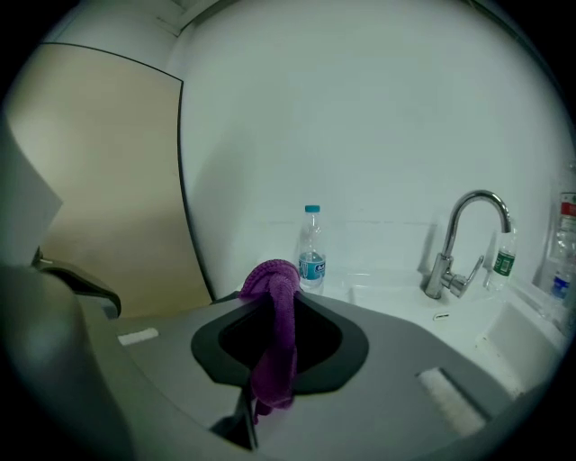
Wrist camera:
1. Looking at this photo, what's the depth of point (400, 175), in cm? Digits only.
27
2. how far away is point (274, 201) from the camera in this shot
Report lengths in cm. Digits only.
39
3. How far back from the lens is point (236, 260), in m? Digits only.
0.48
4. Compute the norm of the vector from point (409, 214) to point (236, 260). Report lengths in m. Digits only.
0.56
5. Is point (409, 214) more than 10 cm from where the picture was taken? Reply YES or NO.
YES.
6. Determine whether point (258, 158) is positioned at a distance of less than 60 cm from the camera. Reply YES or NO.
YES.
